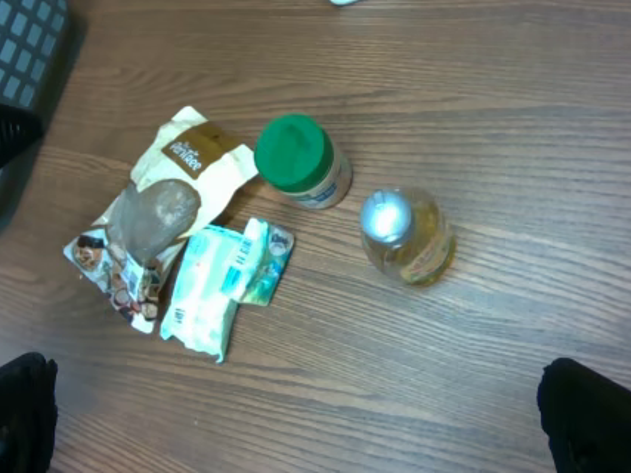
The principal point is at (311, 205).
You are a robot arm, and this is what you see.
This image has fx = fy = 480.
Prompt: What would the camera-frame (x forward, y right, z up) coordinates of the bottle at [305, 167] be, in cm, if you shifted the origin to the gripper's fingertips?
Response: 30.3, -0.5, 6.5

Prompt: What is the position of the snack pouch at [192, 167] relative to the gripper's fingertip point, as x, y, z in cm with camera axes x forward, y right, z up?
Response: 40.5, -12.4, 7.3

